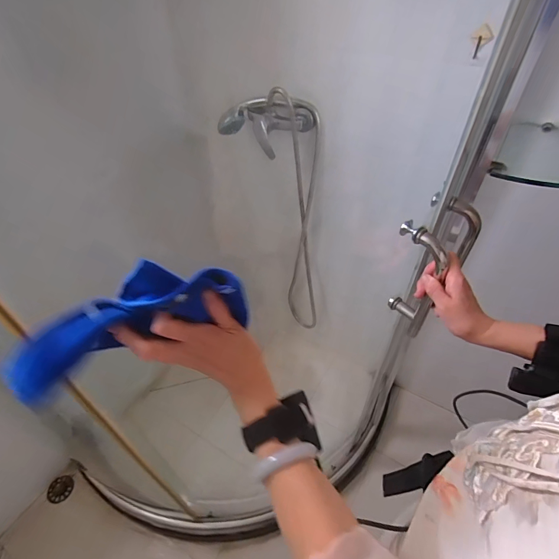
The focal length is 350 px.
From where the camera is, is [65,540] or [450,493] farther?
[65,540]

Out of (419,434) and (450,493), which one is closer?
(450,493)

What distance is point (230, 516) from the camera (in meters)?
1.012

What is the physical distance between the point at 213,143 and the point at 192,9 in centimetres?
28.5

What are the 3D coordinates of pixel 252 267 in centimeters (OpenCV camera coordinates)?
(-9.9, -4.0, 126.4)

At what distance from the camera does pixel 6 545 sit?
103.2 cm

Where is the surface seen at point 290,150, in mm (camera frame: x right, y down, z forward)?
(29, -347, 948)

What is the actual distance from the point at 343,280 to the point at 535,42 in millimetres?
858

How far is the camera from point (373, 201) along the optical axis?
41.06 inches

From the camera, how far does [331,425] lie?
1321 millimetres

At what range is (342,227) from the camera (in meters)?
1.143

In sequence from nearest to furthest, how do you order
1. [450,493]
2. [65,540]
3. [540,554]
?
[540,554] → [450,493] → [65,540]

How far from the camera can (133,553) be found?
109.2 cm

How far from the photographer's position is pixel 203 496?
1.027m

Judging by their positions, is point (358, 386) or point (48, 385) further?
point (358, 386)

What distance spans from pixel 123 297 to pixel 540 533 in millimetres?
358

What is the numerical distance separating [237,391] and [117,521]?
115.2 centimetres

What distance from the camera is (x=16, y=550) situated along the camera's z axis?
1.029 meters

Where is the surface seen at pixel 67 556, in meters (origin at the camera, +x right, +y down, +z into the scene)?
(-0.666, 0.871, 1.054)

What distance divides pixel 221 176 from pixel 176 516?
1.008m

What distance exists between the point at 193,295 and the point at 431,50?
2.146 ft

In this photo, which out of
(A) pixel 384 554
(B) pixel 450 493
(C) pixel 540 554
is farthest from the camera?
(B) pixel 450 493

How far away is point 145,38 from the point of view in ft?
2.666
